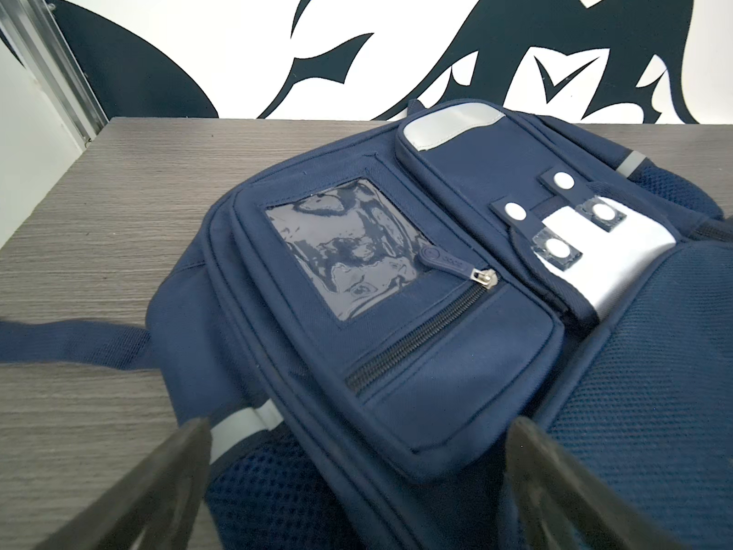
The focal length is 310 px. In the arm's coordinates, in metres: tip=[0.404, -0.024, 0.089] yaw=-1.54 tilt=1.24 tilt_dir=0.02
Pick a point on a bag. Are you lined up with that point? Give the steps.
Bag: at (427, 333)
Spot straight below the gripper: (348, 457)
Gap right in the picture ≈ 0.035 m
Gap up in the picture ≈ 0.048 m
Picture right, in the arm's axes = (cos(yaw), sin(yaw)) = (cos(-1.54), sin(-1.54)) = (0.031, -1.000)
Picture up, in the arm's axes = (-sin(yaw), cos(yaw)) = (1.000, 0.031)
Move = gap right × picture right + gap up × picture up = 0.035 × (0.031, -1.000) + 0.048 × (1.000, 0.031) = (0.049, -0.034) m
Target = tip + move = (0.404, -0.024) + (0.049, -0.034) = (0.453, -0.058) m
Distance to move = √(0.049² + (-0.034)²) = 0.060 m
Lined up (within 0.02 m)? 0.060 ≥ 0.02, so no
